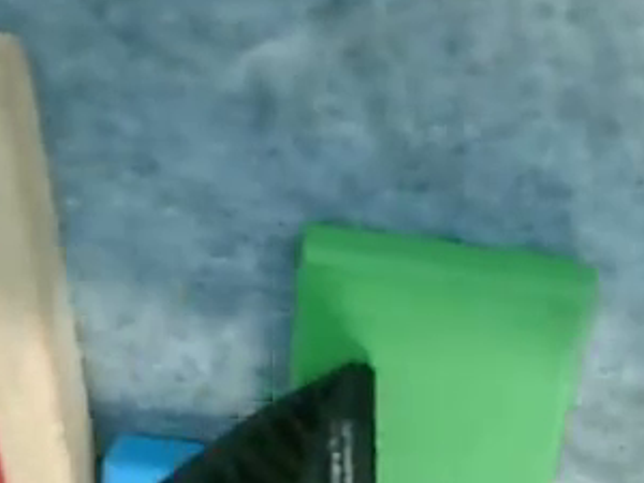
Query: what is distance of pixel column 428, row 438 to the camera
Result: 12.4 cm.
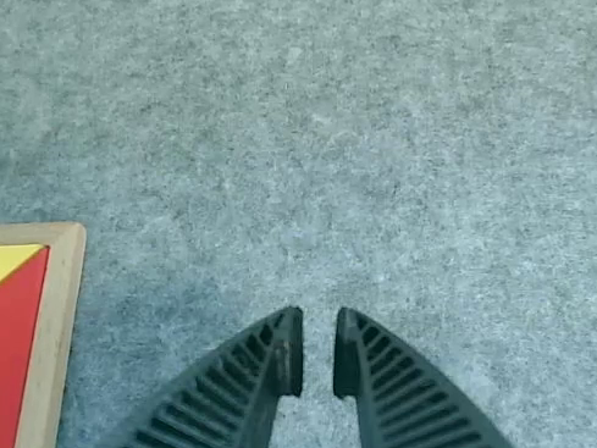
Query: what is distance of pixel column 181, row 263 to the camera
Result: 21.6 cm.
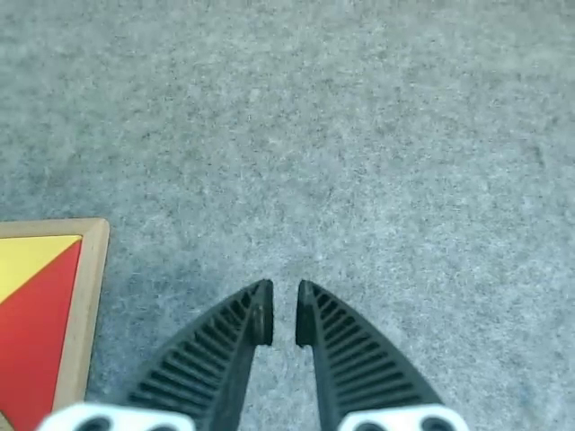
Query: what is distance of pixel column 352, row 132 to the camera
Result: 24.5 cm.
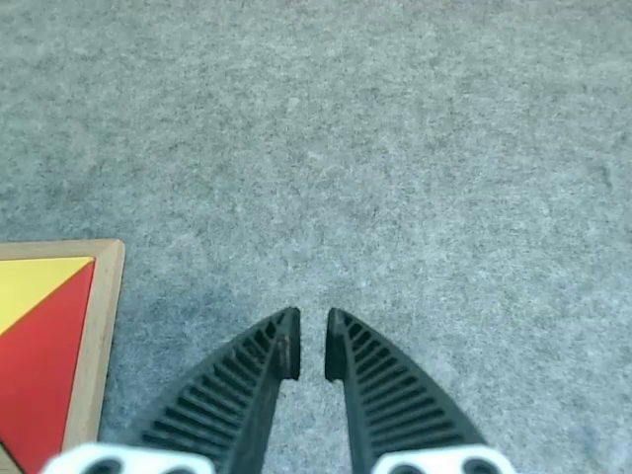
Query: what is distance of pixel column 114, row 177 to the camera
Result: 23.4 cm.
